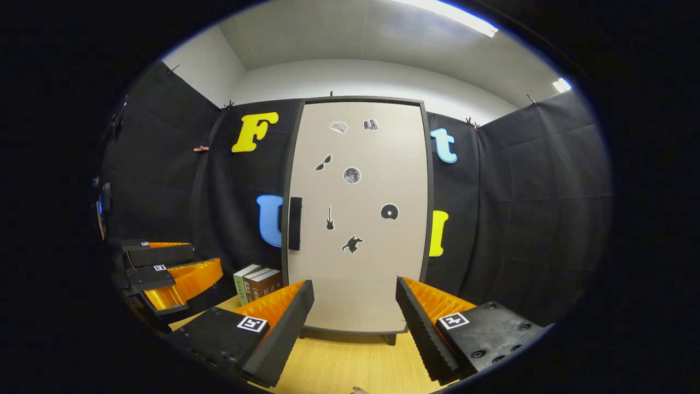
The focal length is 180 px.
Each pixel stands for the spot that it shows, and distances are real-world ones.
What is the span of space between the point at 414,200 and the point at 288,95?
1.356 m

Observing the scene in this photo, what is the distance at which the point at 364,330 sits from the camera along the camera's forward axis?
1.366 feet

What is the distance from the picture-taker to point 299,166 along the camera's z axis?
0.469 m

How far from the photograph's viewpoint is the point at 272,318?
0.075 meters

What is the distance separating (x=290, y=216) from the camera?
437mm

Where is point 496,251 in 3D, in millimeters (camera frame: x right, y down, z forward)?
(982, 383, 832)

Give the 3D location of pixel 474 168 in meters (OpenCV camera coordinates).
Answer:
(0.860, -0.259, 0.978)

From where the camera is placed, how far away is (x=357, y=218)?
443 mm

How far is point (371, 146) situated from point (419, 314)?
0.452m

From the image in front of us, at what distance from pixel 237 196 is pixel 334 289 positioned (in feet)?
2.827

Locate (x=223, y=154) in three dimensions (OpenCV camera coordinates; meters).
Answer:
(-0.849, -0.356, 0.887)

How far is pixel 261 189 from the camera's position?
924 mm

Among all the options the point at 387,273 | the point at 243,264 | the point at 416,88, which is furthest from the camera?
the point at 416,88

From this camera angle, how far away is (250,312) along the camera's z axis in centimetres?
7.4

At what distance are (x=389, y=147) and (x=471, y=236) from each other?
3.122ft

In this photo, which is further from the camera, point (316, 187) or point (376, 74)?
point (376, 74)

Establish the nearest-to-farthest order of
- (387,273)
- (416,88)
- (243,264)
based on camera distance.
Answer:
(387,273), (243,264), (416,88)

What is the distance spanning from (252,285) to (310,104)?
0.771 metres

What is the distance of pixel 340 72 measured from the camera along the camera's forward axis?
1.163 m

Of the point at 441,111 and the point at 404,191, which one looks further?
the point at 441,111

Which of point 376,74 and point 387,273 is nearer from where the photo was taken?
point 387,273

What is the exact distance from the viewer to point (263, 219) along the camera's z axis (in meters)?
0.919

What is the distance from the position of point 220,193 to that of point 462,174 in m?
1.568
